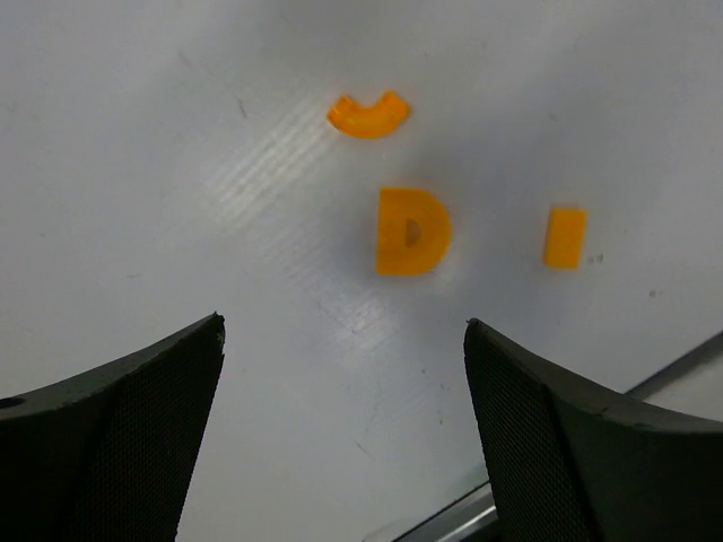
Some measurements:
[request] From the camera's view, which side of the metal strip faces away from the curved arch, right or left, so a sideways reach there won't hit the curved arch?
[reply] right
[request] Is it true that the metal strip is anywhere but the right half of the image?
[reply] no
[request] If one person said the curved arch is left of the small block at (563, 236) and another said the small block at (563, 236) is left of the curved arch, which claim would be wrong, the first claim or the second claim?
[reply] the second claim
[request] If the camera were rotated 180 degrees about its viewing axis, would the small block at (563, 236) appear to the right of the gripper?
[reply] no
